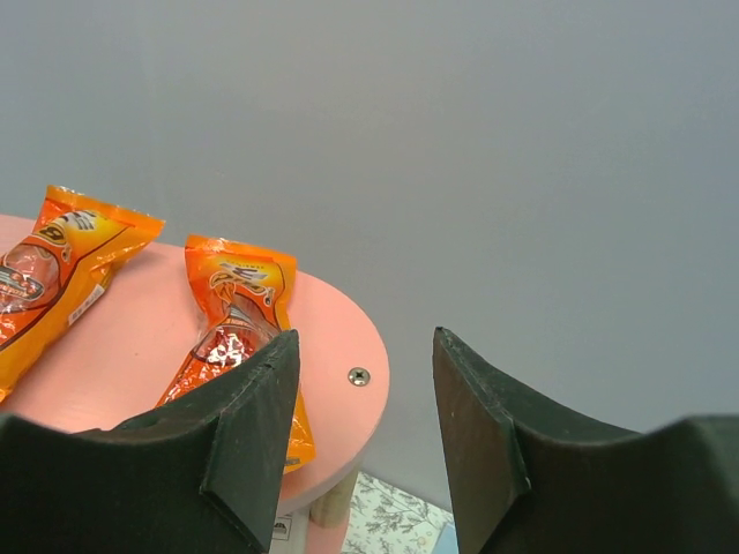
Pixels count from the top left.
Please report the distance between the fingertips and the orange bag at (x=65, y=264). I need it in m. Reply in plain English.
Straight-line range from the fingertips to the orange bag at (x=65, y=264): 0.196 m.

